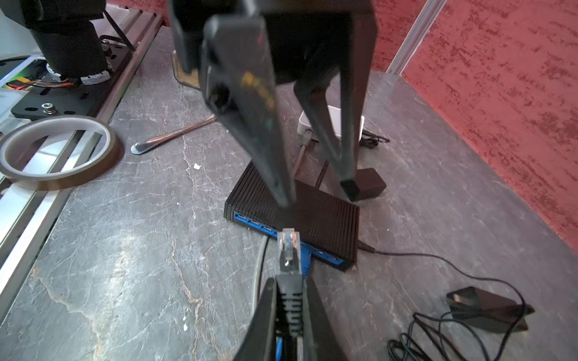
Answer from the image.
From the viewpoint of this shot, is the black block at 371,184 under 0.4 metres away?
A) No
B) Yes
B

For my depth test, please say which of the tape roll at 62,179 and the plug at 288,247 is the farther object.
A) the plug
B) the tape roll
B

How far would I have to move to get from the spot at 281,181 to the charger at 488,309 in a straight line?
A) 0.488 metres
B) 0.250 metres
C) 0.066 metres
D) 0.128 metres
B

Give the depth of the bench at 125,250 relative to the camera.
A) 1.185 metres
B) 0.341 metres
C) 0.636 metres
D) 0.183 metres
D

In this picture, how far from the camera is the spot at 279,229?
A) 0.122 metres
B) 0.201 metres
B

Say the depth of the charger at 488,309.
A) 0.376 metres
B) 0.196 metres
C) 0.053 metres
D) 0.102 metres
B

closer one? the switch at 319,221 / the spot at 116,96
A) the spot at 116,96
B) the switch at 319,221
B

